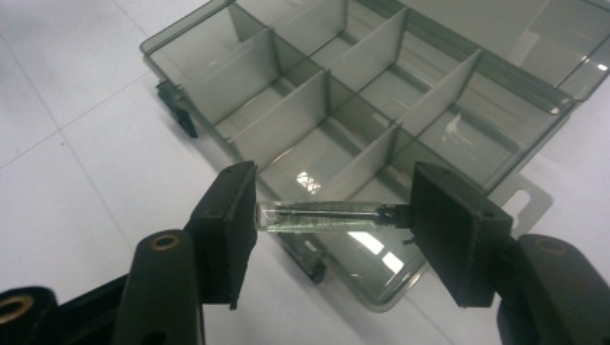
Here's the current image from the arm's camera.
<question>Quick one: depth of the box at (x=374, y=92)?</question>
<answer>20.1 centimetres or so.</answer>
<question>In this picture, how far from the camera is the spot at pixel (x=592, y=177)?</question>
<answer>I'd say 16.5 centimetres.</answer>
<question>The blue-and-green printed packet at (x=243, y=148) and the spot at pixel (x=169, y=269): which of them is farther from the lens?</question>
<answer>I can't answer that: there isn't a blue-and-green printed packet in the photo.</answer>
